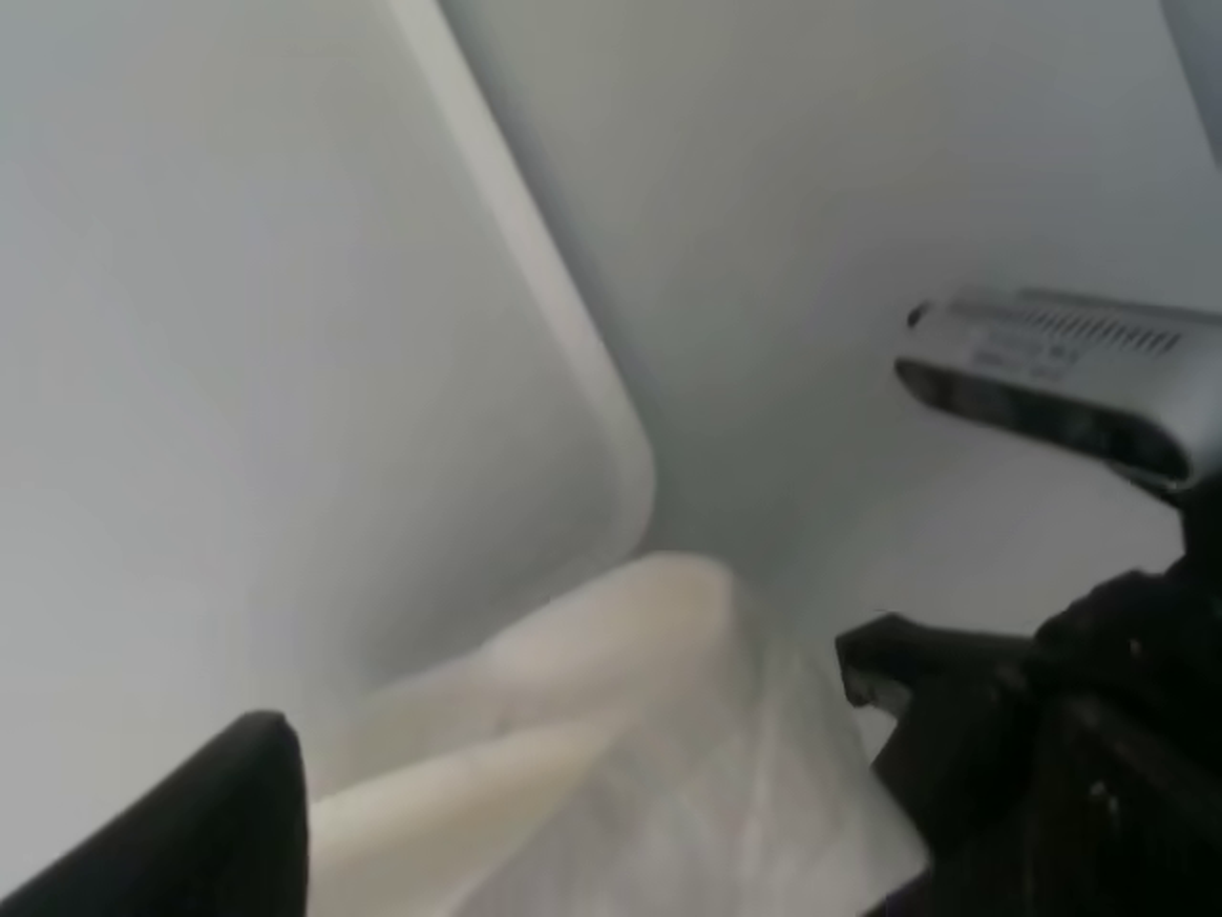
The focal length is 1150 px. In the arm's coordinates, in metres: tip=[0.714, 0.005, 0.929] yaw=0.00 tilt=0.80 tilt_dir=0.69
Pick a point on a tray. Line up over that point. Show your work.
Tray: at (287, 383)
Spot straight below the gripper: (122, 643)
Error right in the picture ~ 0.039 m
Error up in the picture ~ 0.066 m
Picture right, in the arm's axes = (cos(yaw), sin(yaw)) = (cos(0.00), sin(0.00)) = (1.000, 0.000)
Picture up, in the arm's axes = (-sin(yaw), cos(yaw)) = (0.000, 1.000)
Move = error right * picture right + error up * picture up = 0.039 * (1.000, 0.000) + 0.066 * (0.000, 1.000) = (0.039, 0.066) m
Goal = tip + move = (0.714, 0.005) + (0.039, 0.066) = (0.753, 0.071) m
Distance to move = sqrt(0.039**2 + 0.066**2) = 0.077 m
Lined up to begin with (within 0.02 m)? 0.077 >= 0.02, so no
